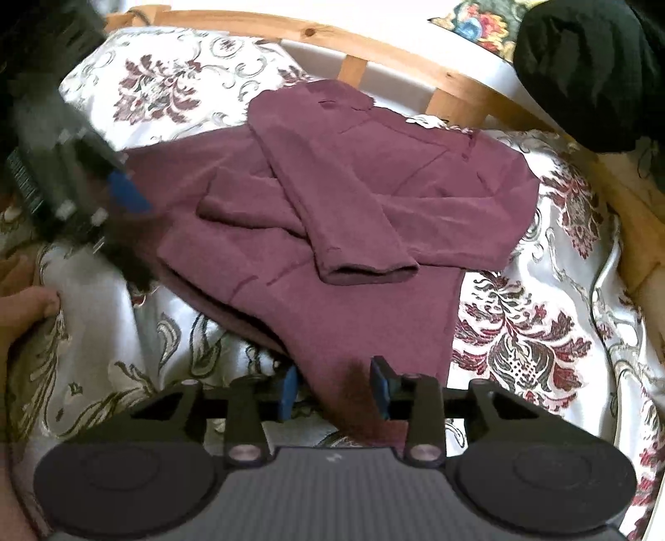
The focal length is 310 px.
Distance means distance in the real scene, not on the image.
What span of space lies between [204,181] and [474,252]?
285 mm

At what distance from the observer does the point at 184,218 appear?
223mm

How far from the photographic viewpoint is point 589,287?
314 millimetres

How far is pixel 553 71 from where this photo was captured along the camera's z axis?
25.7cm

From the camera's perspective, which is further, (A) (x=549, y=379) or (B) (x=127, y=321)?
(A) (x=549, y=379)

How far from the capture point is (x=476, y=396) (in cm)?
7.6

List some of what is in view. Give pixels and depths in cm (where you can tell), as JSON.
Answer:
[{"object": "dark garment", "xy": [590, 71]}, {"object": "white spread", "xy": [175, 83], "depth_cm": 35.6}, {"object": "bed", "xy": [520, 316], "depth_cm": 27.1}]

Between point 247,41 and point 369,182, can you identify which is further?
point 247,41

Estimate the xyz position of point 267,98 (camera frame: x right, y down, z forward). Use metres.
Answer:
(-0.105, -0.294, 0.400)

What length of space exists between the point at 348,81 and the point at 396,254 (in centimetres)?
45.4

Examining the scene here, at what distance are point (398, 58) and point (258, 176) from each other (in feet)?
1.356

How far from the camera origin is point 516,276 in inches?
11.64

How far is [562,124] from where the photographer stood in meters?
0.323

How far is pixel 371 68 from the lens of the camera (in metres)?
0.492

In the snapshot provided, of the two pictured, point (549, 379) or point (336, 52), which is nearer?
point (549, 379)

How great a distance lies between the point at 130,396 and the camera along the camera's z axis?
4.65 inches

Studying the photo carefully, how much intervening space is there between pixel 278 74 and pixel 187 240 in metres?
0.452

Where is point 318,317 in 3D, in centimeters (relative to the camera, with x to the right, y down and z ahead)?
(-1.1, 1.8, 20.2)
